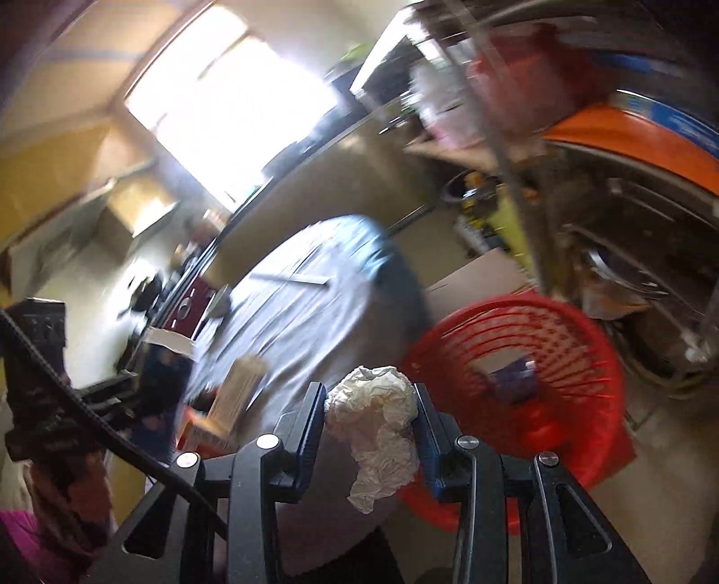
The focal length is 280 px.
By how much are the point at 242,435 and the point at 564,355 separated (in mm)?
410

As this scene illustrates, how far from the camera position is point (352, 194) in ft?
4.968

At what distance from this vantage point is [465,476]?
0.065m

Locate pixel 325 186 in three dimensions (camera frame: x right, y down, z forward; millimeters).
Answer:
(-223, -760, 1473)

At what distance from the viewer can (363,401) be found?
0.099 meters

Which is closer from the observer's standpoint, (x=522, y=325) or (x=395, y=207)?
(x=522, y=325)

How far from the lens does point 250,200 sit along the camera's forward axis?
151.9 centimetres

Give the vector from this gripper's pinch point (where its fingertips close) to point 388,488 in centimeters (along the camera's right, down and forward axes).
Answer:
(0.9, 3.6, -2.8)

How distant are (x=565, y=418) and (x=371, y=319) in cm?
25.3

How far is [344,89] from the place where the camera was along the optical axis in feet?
4.071

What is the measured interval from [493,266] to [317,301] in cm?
33.1

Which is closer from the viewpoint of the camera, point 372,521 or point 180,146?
point 372,521

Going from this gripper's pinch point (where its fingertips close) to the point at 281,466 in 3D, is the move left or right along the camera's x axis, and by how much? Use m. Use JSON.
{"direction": "left", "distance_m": 0.025}

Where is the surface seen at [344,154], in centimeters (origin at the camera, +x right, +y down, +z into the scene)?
(-10.7, -91.8, 136.8)

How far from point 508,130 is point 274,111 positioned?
2.053 metres

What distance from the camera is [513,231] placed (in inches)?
22.24

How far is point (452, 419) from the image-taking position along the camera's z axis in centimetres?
8.8

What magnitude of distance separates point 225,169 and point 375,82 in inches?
64.75

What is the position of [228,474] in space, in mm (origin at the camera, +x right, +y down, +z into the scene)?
(-38, 45, 63)

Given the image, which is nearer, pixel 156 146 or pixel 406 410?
pixel 406 410

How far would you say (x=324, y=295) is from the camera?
420mm

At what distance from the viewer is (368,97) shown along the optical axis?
74.8cm

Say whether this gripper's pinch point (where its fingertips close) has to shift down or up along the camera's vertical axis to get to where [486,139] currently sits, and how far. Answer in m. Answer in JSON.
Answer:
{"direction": "up", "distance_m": 0.312}

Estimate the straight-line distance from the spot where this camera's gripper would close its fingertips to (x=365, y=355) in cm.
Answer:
15.4

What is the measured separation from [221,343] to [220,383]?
0.566 feet

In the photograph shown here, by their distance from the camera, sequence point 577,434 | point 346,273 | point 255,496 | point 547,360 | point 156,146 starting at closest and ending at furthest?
point 255,496, point 577,434, point 547,360, point 346,273, point 156,146

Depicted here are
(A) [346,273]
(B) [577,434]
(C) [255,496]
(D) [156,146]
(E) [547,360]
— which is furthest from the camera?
(D) [156,146]
